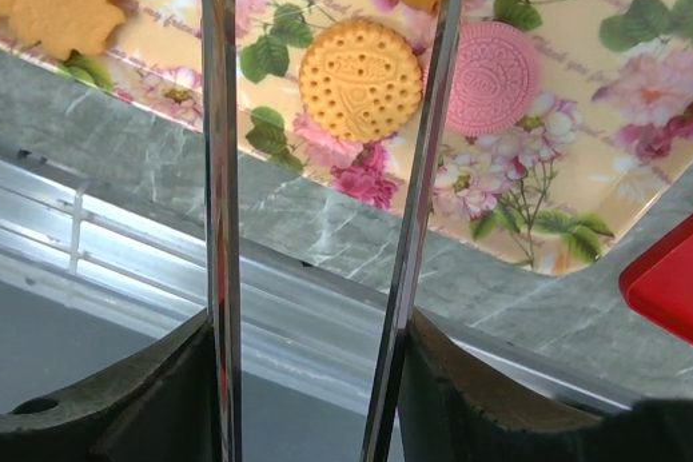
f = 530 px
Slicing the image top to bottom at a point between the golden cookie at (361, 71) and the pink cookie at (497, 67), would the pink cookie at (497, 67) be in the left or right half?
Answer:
right
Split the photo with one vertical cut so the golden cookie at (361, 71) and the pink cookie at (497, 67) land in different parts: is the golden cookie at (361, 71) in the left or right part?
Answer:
left
